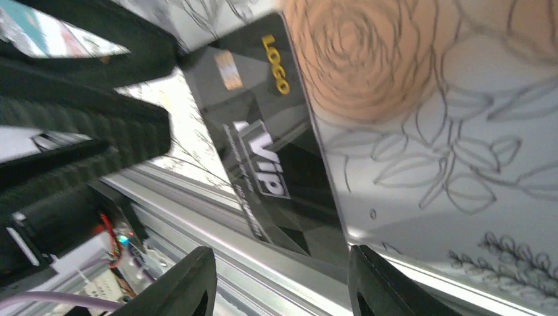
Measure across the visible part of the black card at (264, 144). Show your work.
True size ≈ 8.4 cm
Endpoints: (230, 34), (298, 252)
Size in the image = √((298 − 230)² + (252 − 34)²) = 228 px
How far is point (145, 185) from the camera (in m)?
0.219
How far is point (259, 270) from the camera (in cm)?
14.5
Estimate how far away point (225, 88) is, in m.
0.096
